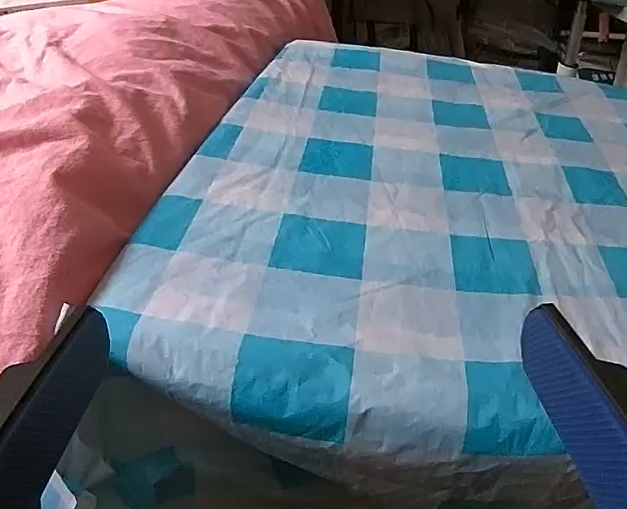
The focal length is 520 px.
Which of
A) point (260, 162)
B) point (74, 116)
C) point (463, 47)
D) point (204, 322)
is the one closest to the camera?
point (204, 322)

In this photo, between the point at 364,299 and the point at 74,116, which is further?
the point at 74,116

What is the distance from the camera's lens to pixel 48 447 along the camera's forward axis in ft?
0.275

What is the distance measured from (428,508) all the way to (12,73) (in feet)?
1.639

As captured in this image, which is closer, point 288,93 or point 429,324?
point 429,324

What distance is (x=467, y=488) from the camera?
246 mm

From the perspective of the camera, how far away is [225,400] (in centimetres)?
24.1

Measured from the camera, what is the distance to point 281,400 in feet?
0.782

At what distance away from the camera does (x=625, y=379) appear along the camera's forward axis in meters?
0.084

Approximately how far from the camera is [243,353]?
249mm

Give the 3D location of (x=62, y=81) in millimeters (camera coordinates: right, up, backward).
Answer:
(-220, 143, -390)

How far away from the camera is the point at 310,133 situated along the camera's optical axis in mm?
430

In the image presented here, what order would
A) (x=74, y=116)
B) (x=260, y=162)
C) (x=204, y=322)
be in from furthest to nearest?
1. (x=260, y=162)
2. (x=74, y=116)
3. (x=204, y=322)

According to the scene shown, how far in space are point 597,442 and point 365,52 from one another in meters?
0.573

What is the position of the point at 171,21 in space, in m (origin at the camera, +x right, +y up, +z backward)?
(-0.158, 0.252, -0.508)

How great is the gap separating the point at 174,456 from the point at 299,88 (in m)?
0.362

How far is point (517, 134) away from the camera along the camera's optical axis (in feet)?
1.474

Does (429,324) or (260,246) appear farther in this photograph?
(260,246)

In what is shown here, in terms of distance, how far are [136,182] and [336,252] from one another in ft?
0.482

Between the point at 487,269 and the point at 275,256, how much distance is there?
13.1 cm

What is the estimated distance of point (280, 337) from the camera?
10.18 inches

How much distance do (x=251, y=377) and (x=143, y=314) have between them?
0.225ft

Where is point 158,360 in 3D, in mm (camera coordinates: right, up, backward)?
(-77, -55, -246)
